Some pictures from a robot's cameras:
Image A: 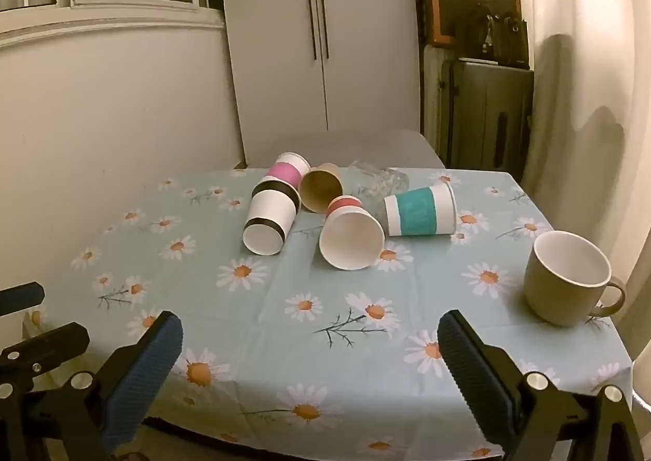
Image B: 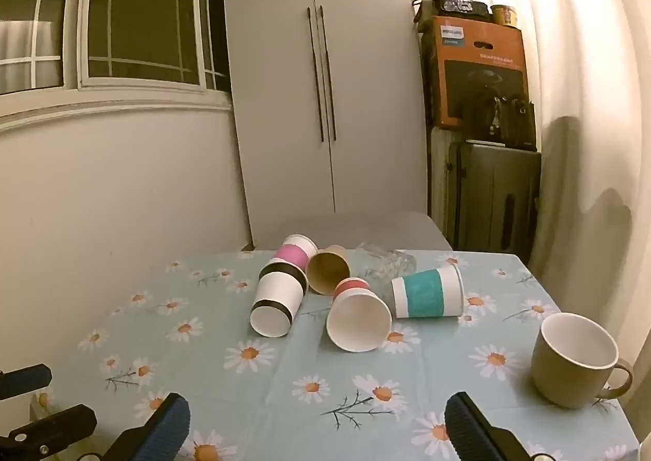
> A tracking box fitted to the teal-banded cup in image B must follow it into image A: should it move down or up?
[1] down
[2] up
2
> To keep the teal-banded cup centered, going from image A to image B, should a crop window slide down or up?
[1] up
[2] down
2
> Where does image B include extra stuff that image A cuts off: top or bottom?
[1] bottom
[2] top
2
